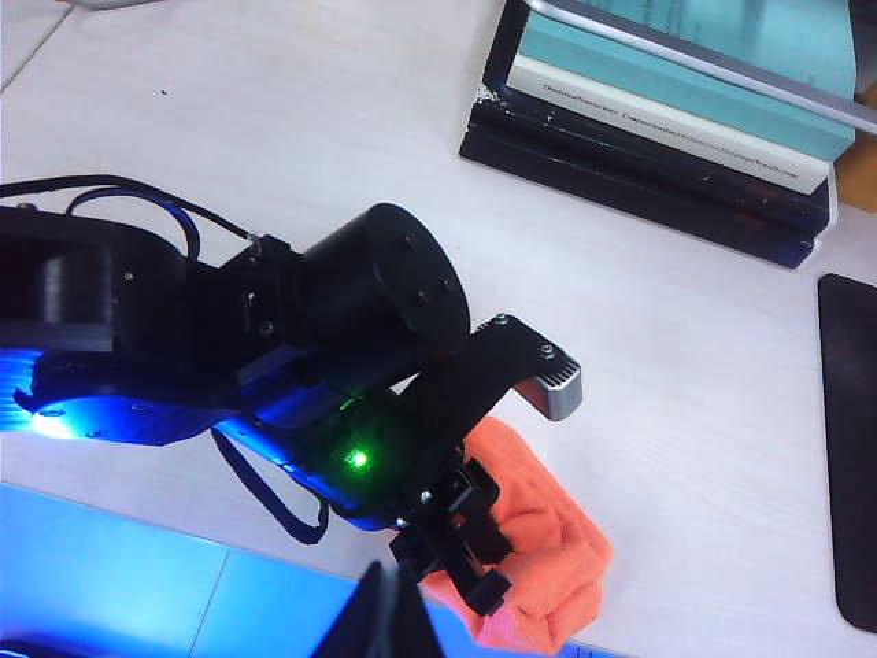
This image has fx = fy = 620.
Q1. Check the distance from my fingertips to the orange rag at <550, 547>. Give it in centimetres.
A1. 26.2

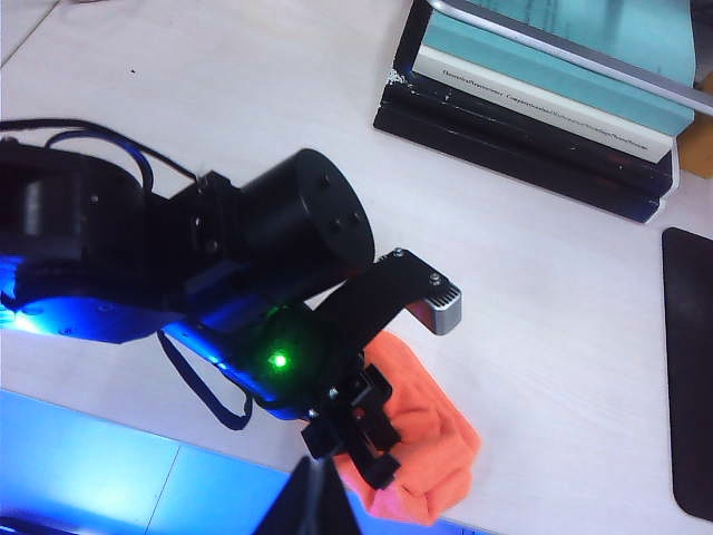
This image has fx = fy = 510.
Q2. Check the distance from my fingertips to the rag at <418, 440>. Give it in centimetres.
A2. 25.2

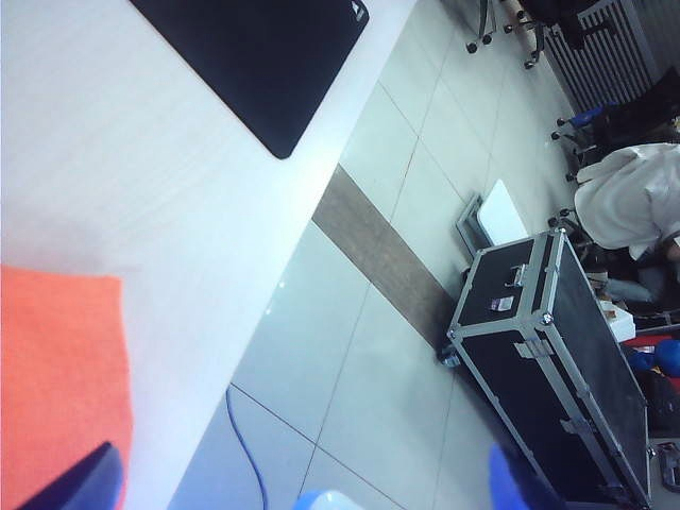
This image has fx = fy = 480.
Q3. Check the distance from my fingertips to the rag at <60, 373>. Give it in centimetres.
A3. 21.6

